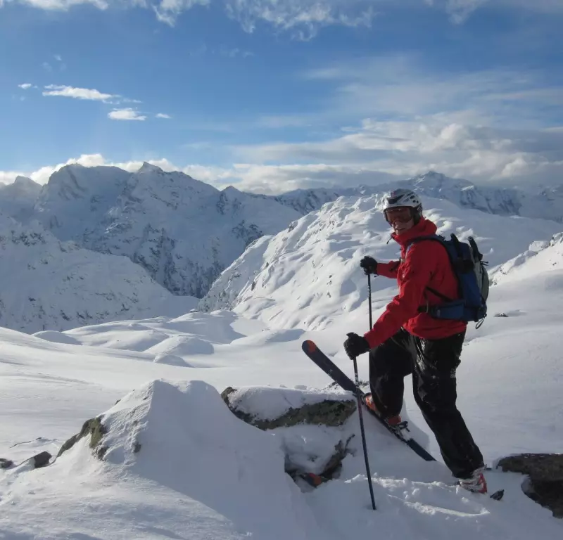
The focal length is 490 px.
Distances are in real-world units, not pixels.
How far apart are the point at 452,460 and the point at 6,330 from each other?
115 ft

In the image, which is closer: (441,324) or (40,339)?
(441,324)

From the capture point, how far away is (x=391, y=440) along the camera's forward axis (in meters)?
5.98

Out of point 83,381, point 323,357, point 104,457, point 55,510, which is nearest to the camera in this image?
point 55,510

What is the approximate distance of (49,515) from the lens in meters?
3.55

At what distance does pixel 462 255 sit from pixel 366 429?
2490 millimetres

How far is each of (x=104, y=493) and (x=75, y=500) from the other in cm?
25

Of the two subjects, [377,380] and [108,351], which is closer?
[377,380]

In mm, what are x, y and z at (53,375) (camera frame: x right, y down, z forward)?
(-7022, 3235, 15180)

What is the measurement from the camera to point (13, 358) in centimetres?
1955

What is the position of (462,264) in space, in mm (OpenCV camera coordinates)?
(1788, -52, 4891)

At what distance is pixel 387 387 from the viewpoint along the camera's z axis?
19.6 feet

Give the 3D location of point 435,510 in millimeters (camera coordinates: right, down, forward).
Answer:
(1384, 2153, 4422)

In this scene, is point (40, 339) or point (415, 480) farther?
point (40, 339)

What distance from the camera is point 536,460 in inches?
211

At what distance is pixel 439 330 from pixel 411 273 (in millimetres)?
722

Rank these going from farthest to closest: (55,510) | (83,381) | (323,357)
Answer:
(83,381) > (323,357) > (55,510)

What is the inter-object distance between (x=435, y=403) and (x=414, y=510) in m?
1.11

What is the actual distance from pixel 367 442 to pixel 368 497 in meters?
1.33

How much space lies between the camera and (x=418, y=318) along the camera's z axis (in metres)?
5.21

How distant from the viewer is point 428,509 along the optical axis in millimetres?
4438

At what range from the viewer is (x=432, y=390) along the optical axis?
515cm

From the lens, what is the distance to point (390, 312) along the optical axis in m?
4.85
